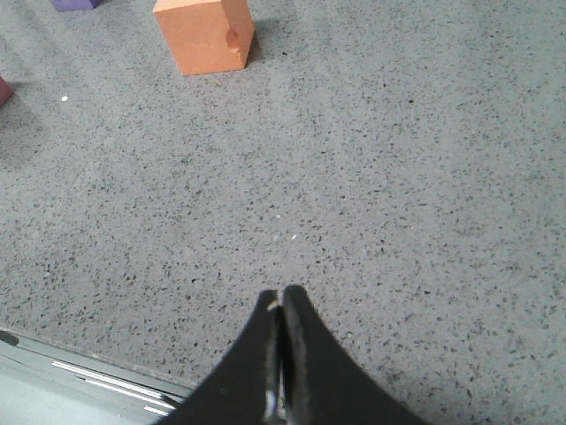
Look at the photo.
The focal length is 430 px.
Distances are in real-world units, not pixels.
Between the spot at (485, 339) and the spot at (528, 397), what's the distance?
2.8 cm
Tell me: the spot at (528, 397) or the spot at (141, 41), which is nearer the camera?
The spot at (528, 397)
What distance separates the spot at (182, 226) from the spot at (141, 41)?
25.6 cm
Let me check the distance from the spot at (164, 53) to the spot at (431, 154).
28.1 cm
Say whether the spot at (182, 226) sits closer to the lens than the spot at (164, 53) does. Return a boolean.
True
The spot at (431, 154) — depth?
27.6 cm
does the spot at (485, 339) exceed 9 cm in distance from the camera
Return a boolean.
True
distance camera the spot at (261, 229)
27.1 cm
